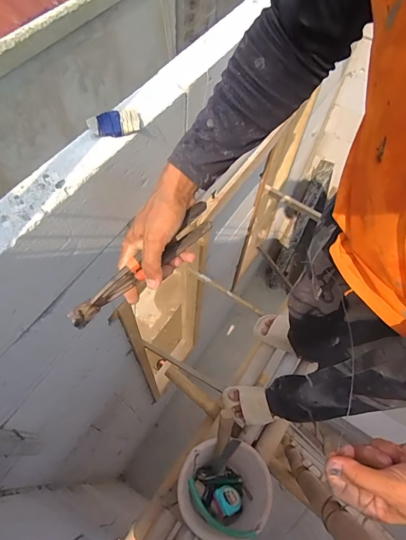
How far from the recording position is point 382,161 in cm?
29.1

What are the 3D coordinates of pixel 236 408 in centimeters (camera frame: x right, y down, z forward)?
(11.5, 47.3, 120.5)

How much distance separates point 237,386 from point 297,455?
0.489 m

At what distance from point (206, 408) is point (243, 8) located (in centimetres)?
119.8

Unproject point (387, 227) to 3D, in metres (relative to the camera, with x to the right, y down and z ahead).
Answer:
(0.166, -0.038, 0.323)

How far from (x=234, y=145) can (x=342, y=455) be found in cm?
37.2

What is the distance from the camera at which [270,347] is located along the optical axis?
4.435 feet

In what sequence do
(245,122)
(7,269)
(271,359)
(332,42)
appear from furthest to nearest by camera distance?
(271,359), (7,269), (245,122), (332,42)

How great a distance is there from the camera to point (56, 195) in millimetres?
564

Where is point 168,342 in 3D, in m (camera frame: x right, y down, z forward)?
(-0.258, 0.543, 2.679)

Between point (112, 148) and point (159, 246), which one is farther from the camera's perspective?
point (112, 148)

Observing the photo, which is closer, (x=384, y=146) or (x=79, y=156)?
(x=384, y=146)

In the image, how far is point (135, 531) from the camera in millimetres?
1096

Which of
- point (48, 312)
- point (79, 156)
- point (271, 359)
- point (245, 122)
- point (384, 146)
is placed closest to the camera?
point (384, 146)

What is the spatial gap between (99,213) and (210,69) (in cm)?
37.4

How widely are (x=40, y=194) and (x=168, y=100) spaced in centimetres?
30.3

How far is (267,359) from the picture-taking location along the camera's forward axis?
1.334m

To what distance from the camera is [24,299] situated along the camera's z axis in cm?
62.1

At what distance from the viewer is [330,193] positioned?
2750mm

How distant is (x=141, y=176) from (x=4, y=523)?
31.95 inches

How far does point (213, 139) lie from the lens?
41.8cm

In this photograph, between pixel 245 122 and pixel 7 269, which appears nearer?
pixel 245 122

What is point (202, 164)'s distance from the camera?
1.405 ft
